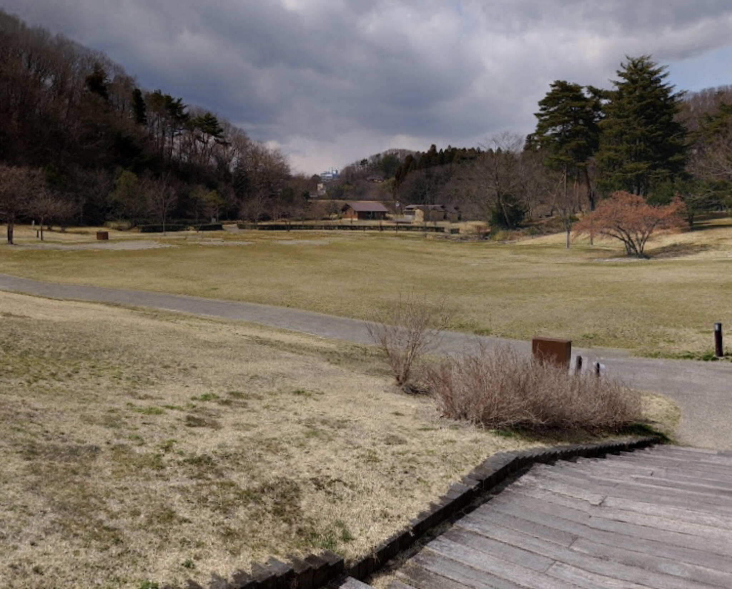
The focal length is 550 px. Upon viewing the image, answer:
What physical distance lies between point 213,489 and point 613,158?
75.5 metres

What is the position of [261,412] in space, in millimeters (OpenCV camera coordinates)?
(-1501, 1693, 7926)

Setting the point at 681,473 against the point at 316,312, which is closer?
the point at 681,473

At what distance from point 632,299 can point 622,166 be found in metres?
52.2

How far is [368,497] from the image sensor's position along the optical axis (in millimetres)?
5219

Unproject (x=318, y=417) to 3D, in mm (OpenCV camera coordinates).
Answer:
(-683, 1759, 7922)

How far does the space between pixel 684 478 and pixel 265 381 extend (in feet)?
22.0

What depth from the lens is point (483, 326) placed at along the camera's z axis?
20.5 metres

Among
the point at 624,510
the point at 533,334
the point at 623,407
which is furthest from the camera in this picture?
the point at 533,334

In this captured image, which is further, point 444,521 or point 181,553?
point 444,521

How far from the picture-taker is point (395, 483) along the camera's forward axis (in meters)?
5.62

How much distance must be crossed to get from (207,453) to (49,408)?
2.25 m

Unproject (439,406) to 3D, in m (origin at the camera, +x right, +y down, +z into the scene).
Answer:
(1.21, 1.83, 9.09)

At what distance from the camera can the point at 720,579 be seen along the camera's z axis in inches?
144

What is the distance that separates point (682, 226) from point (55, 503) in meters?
62.8

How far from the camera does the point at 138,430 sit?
20.6 feet

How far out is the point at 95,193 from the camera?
78.4 m

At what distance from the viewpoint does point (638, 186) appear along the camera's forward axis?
70562mm

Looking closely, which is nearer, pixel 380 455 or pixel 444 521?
pixel 444 521

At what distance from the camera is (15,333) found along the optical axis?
10.7 m

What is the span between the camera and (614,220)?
48.0 m

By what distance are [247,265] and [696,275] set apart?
27.7 m

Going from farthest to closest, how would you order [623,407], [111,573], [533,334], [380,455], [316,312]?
1. [316,312]
2. [533,334]
3. [623,407]
4. [380,455]
5. [111,573]
